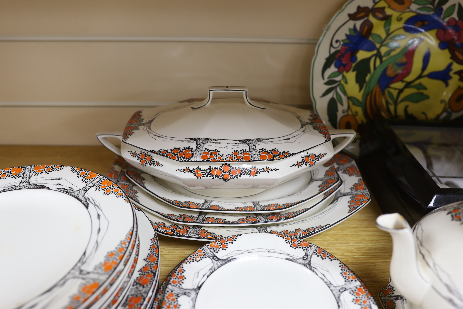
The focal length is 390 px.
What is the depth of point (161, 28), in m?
0.561
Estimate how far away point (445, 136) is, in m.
0.500
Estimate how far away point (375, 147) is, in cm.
50.4
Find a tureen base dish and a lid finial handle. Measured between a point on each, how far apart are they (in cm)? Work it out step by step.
Tureen base dish: at (224, 146), depth ≈ 42.1 cm
Lid finial handle: at (228, 90), depth ≈ 45.9 cm
Difference across the image ≈ 6.6 cm
Depth difference = 45.9 − 42.1 = 3.8 cm
Total distance = √(difference across the image² + depth difference²) = √(6.6² + 3.8²) = 7.6 cm
